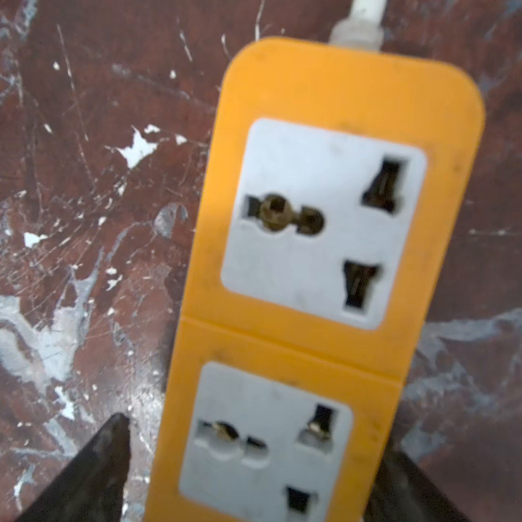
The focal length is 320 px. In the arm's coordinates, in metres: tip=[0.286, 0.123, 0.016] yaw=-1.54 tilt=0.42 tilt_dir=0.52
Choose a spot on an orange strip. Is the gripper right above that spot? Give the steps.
Orange strip: at (334, 85)
Where the gripper would land: (239, 429)
Offset right in the picture ~ 0.024 m
Offset up in the picture ~ 0.082 m
Picture right, in the arm's axes = (cos(yaw), sin(yaw)) = (cos(-1.54), sin(-1.54)) = (0.031, -1.000)
Picture up, in the arm's axes = (-sin(yaw), cos(yaw)) = (1.000, 0.031)
Move = offset right * picture right + offset up * picture up = 0.024 * (0.031, -1.000) + 0.082 * (1.000, 0.031) = (0.083, -0.021) m
New position = tip + move = (0.286, 0.123) + (0.083, -0.021) = (0.369, 0.102) m
Distance to move = sqrt(0.083**2 + (-0.021)**2) = 0.086 m
Lined up (within 0.02 m)? 0.086 >= 0.02, so no
